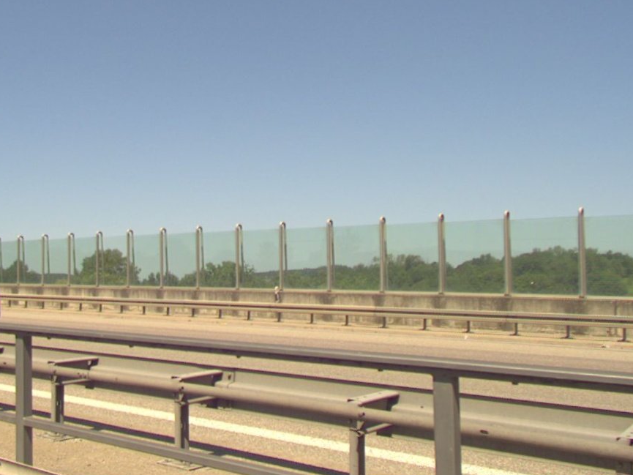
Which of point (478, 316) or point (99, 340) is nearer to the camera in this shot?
point (99, 340)

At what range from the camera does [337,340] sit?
1981 centimetres

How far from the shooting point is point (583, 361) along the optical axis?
51.9 feet

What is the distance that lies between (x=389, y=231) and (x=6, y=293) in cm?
1321

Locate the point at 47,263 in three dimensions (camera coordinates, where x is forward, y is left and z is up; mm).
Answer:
(34561, 13333, -1223)

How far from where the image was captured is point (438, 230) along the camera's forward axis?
2457cm

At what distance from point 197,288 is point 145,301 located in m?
2.20

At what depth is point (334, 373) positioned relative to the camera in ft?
39.4

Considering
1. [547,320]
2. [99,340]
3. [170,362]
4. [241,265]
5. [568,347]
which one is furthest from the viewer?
[241,265]

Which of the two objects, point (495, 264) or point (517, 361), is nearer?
point (517, 361)

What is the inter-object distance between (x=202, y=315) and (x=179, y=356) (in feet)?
51.1

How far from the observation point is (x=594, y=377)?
1281 centimetres

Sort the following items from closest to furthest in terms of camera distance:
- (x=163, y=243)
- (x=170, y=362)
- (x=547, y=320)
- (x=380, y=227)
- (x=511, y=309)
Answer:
(x=170, y=362) → (x=547, y=320) → (x=511, y=309) → (x=380, y=227) → (x=163, y=243)

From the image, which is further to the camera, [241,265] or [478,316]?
[241,265]

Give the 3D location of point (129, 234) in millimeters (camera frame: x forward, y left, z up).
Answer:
(31468, 8280, 123)

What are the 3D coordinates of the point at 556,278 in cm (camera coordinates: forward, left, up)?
(2304, -677, -117)

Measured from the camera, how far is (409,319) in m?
24.8

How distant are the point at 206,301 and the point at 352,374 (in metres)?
17.8

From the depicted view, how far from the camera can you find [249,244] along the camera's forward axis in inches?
1119

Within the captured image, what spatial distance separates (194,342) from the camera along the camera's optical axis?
1732 centimetres

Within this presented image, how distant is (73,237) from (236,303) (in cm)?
1134

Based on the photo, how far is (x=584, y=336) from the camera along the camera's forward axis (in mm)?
21902

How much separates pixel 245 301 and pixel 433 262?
7443 millimetres
